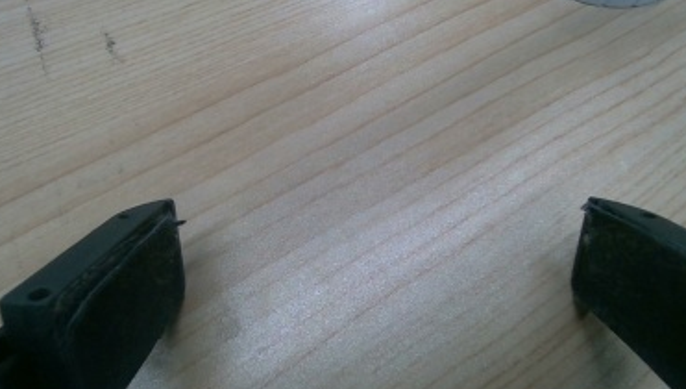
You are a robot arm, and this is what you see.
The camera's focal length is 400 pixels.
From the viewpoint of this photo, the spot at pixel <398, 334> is 91mm away.
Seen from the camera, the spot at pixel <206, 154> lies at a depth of 111mm.
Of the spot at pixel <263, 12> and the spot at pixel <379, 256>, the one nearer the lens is the spot at pixel <379, 256>.
